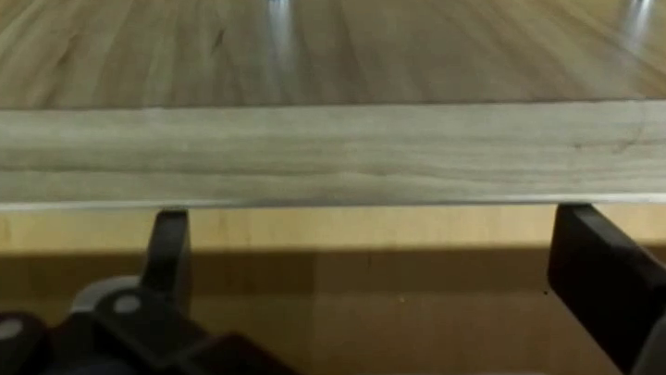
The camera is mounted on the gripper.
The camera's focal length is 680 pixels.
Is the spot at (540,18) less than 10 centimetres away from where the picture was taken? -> No.
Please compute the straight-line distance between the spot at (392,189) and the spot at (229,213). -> 13.6 centimetres.
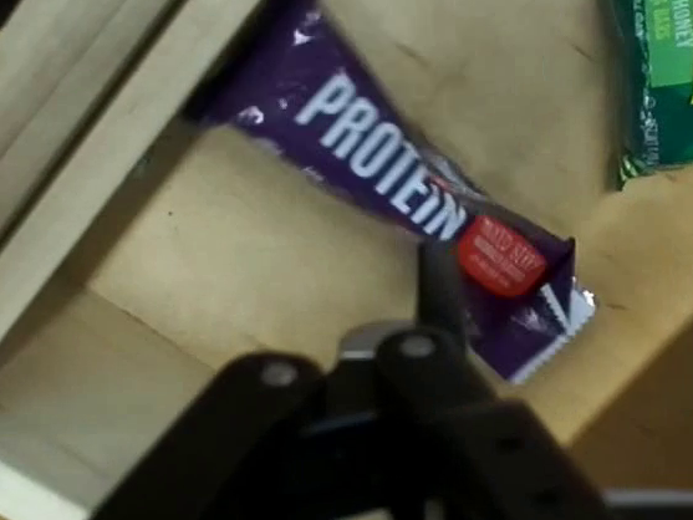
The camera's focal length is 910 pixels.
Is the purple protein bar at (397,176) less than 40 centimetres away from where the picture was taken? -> Yes.
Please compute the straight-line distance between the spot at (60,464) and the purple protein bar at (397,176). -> 11.8 centimetres.
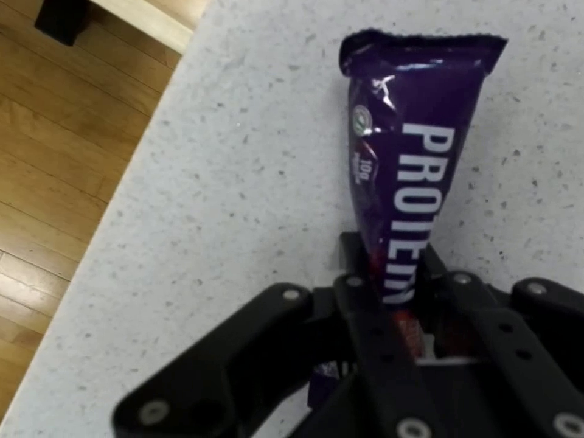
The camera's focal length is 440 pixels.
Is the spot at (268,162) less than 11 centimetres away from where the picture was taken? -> No.
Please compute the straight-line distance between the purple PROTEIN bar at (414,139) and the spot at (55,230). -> 113.0 centimetres.
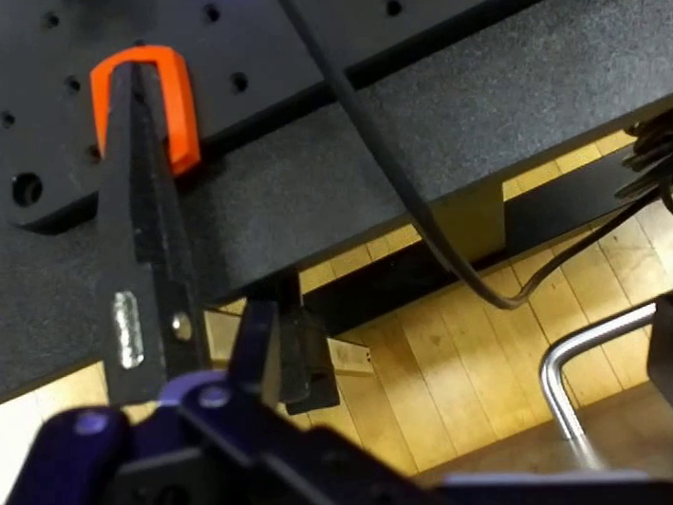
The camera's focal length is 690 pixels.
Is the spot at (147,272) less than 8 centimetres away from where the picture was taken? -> No.
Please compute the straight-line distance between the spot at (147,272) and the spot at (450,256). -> 9.5 centimetres.
